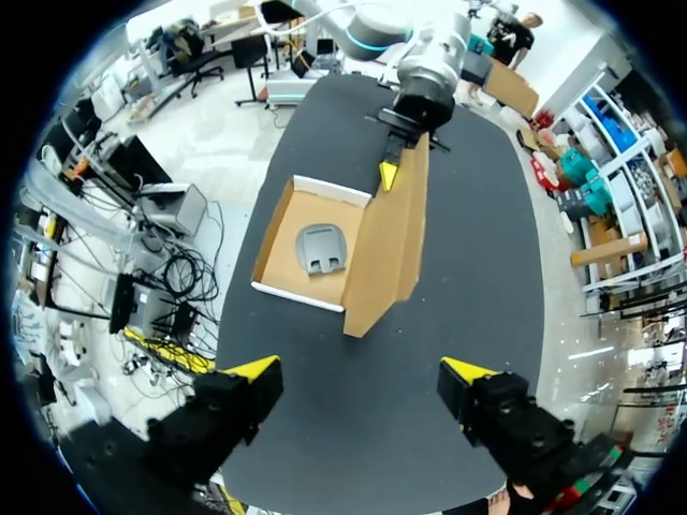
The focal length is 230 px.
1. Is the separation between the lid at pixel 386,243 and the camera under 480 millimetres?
Yes.
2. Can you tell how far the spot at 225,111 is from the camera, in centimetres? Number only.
132.6
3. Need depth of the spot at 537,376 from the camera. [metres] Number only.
0.385
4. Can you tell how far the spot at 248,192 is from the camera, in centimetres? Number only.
116.8
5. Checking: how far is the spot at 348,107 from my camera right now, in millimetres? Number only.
474
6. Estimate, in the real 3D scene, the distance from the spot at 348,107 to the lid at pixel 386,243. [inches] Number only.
18.5
